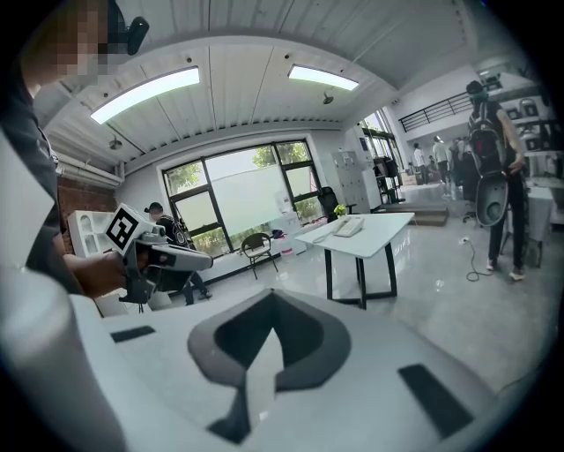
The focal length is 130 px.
the surface at column 237, row 280 z distance from camera - 2.31m
the surface at column 252, row 212-the surface at column 310, row 181 closer to camera - The surface at column 252, row 212
depth at the surface at column 315, row 283 - 1.60m
the surface at column 296, row 115 distance to camera - 2.52m
